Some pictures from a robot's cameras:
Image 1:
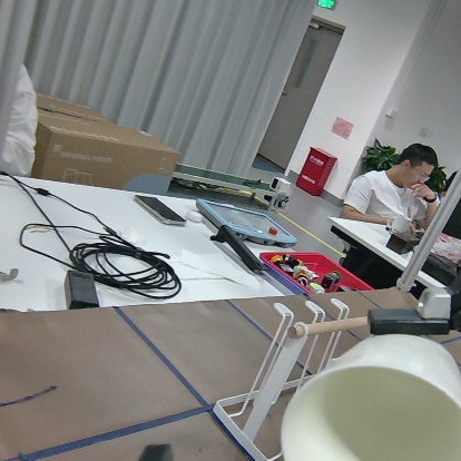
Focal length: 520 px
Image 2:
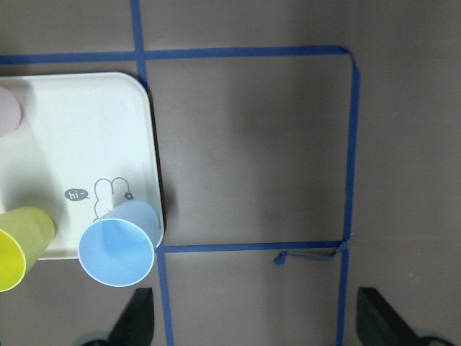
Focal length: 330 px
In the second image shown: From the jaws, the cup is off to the left as seen in the photo.
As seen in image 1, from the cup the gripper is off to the left.
